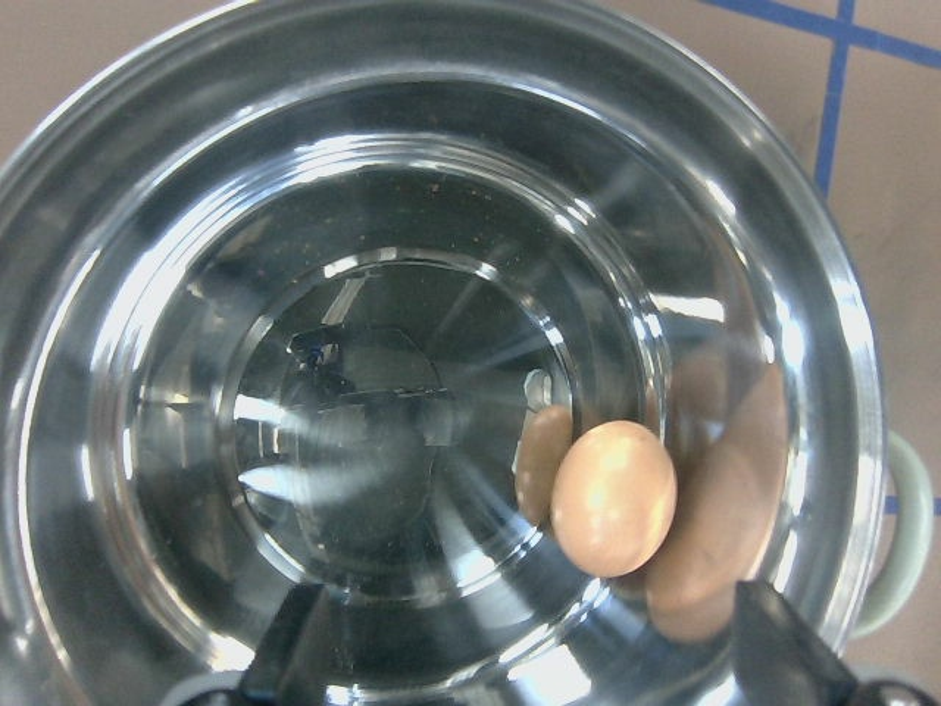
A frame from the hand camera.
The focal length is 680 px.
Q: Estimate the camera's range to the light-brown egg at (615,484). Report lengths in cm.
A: 23
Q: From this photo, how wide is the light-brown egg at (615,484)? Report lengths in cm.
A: 4
